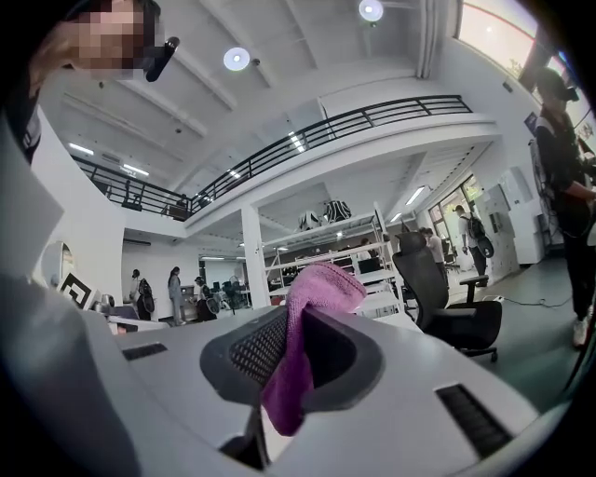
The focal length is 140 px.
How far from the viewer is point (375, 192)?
124.87 inches

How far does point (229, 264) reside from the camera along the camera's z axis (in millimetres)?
5587

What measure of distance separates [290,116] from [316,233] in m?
4.415

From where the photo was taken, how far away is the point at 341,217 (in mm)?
1938

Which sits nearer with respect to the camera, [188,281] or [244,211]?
[244,211]

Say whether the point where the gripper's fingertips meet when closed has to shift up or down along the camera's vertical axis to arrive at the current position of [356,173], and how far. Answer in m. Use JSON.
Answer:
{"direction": "up", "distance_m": 1.225}

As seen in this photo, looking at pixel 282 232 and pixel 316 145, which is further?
pixel 282 232

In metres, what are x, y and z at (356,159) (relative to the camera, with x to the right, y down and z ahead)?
(0.857, -1.092, 1.781)

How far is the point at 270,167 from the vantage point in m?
2.758

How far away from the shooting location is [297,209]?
364.3 centimetres

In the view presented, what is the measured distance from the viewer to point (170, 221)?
10.013ft

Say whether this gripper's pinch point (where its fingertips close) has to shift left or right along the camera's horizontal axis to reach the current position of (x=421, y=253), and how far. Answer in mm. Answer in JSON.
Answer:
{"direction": "right", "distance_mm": 978}

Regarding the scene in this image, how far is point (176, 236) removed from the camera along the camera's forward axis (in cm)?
314.1

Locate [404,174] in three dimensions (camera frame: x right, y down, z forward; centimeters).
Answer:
(240.3, -136.1, 252.1)

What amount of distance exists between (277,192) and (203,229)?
7.453 feet

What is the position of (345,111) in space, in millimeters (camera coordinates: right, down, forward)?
(1058, -2712, 2369)

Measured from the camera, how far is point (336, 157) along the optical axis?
1.905 meters

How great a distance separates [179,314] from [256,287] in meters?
3.104

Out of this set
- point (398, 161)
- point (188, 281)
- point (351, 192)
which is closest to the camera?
point (398, 161)

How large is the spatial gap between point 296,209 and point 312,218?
153.6 cm

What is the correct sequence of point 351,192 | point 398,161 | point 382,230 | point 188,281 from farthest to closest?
point 188,281, point 351,192, point 398,161, point 382,230

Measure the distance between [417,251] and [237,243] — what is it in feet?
17.202

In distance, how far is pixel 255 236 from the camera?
96.03 inches

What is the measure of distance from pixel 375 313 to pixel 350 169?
2.613m

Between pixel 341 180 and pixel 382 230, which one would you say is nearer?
pixel 382 230

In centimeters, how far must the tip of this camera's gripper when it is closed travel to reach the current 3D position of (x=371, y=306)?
201.4

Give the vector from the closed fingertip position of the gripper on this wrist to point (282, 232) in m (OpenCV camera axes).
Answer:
(-0.474, -0.175, 4.759)
